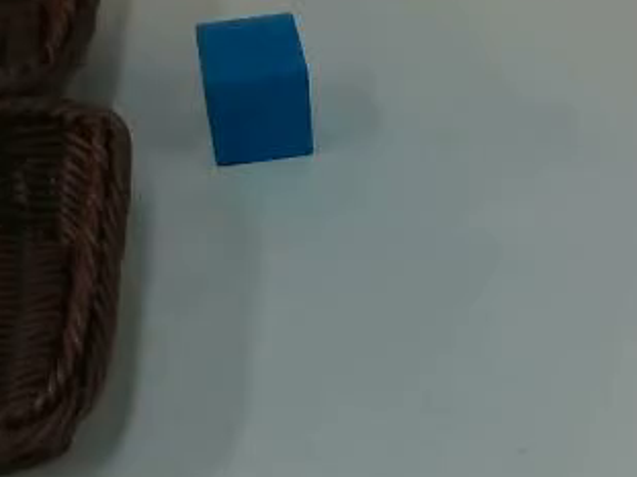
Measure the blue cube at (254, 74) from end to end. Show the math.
True size ≈ 6.8 cm
Endpoints: (247, 17), (266, 161)
Size in pixels = √((266 - 247)² + (161 - 17)²) = 145 px
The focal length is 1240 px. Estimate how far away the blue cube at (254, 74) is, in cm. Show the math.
Distance from the camera = focal length · true size / size in pixels = 1240 · 6.8 / 145 = 58.2 cm
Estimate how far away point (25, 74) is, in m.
0.557
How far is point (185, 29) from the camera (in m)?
0.697
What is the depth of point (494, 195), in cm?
59.6
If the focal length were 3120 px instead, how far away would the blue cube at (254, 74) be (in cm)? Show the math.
Distance from the camera = focal length · true size / size in pixels = 3120 · 6.8 / 145 = 146.3 cm
